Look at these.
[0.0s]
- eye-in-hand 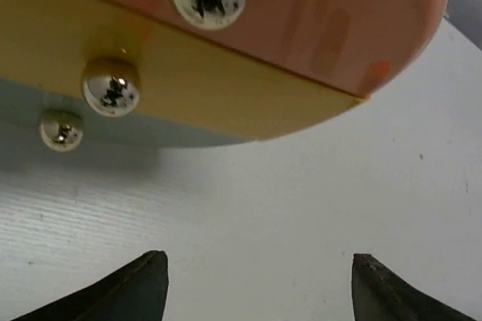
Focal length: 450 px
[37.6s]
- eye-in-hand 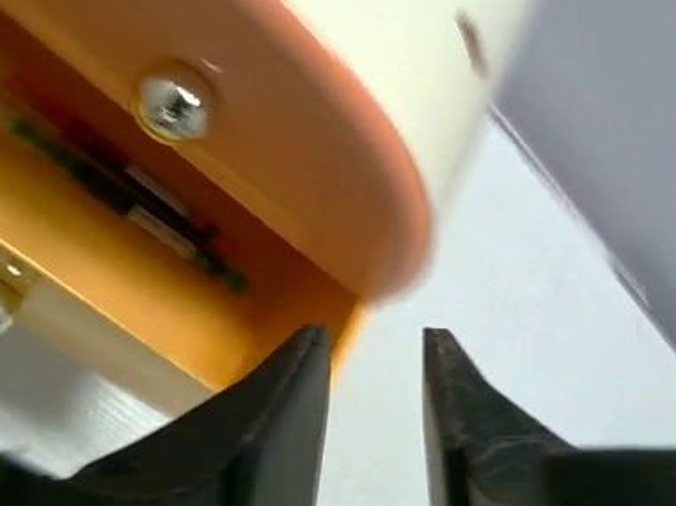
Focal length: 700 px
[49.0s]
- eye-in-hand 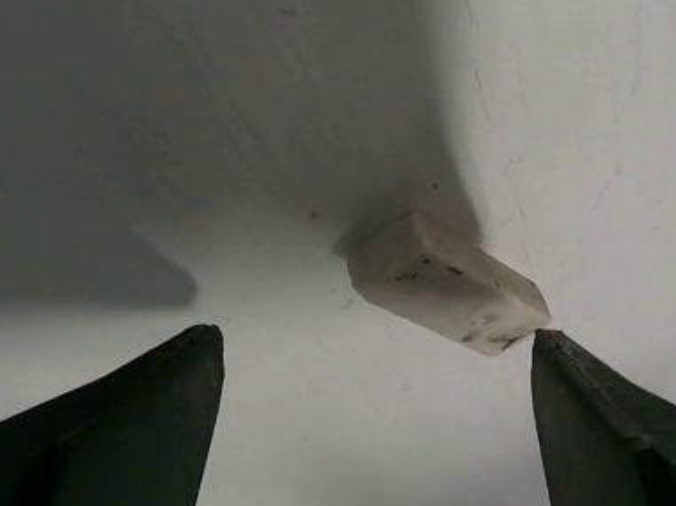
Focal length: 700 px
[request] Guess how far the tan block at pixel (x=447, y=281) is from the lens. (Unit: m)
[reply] 0.151 m.
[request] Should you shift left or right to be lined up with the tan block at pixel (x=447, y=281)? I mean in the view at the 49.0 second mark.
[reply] Right.
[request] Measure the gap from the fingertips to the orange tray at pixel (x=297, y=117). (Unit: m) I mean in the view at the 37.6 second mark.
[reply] 0.077 m.
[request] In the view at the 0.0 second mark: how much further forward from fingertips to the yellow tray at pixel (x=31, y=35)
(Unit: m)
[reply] 0.063 m.
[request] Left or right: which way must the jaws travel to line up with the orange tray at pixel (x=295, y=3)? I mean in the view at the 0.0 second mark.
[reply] Right.
